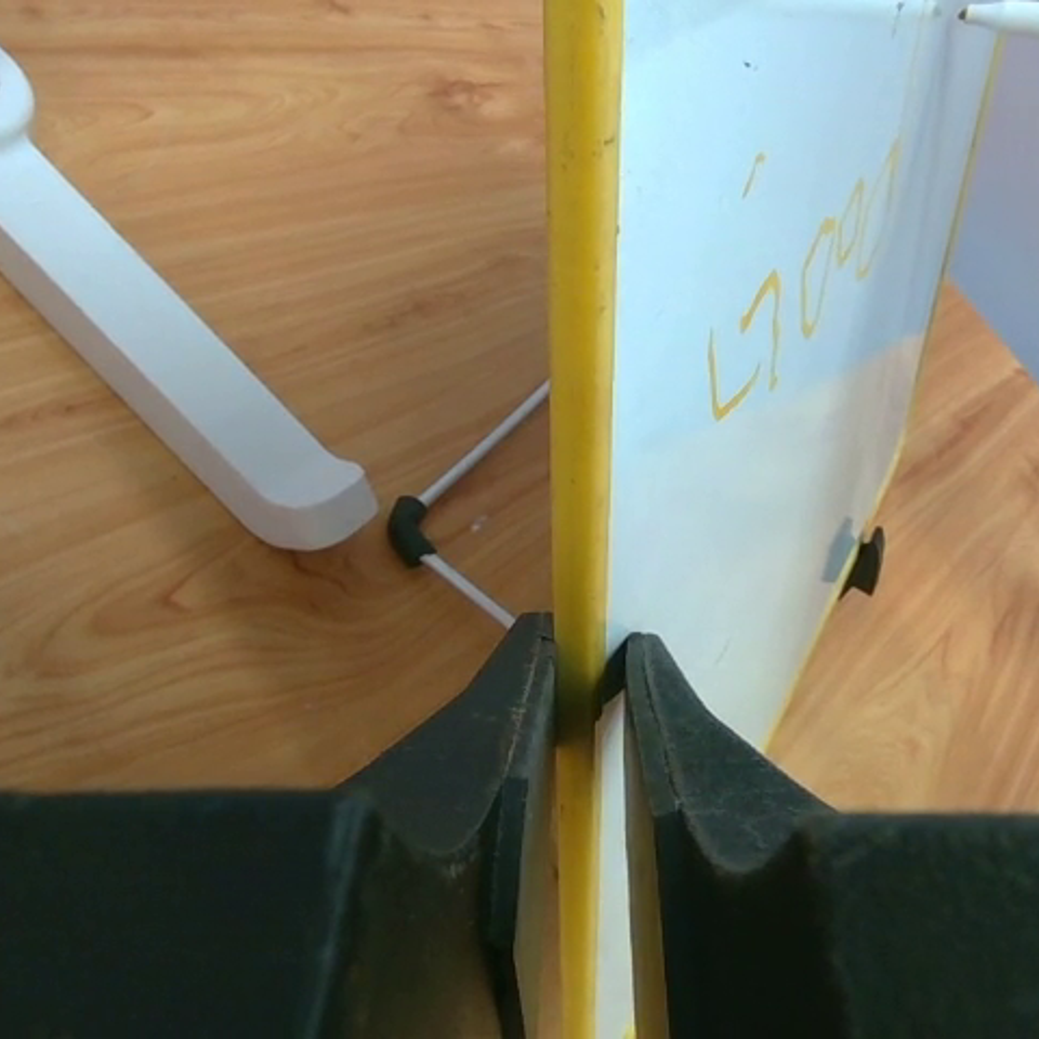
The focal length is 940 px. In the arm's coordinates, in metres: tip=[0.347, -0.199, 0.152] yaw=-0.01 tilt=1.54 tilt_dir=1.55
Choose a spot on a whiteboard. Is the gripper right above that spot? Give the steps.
Whiteboard: at (804, 102)
Spot straight below the gripper: (589, 645)
Offset right in the picture ≈ 0.000 m
Offset up in the picture ≈ 0.066 m
Picture right, in the arm's axes = (cos(yaw), sin(yaw)) = (cos(-0.01), sin(-0.01)) = (1.000, -0.010)
Picture up, in the arm's axes = (-sin(yaw), cos(yaw)) = (0.010, 1.000)
Move = offset right · picture right + offset up · picture up = 0.000 · (1.000, -0.010) + 0.066 · (0.010, 1.000) = (0.001, 0.066) m
New position = tip + move = (0.347, -0.199) + (0.001, 0.066) = (0.348, -0.133) m
Length of the move = √(0.001² + 0.066²) = 0.066 m
Lined up (within 0.02 m)? 0.066 ≥ 0.02, so no
